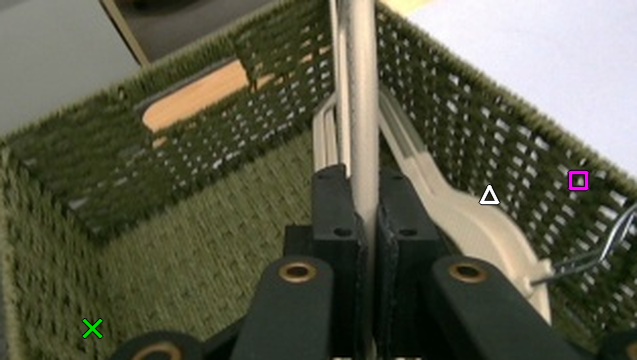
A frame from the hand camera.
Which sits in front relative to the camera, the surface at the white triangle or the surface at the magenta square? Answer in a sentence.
From the camera's viewpoint, the closer of the surface at the white triangle and the surface at the magenta square is the surface at the magenta square.
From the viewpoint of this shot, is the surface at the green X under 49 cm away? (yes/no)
Yes.
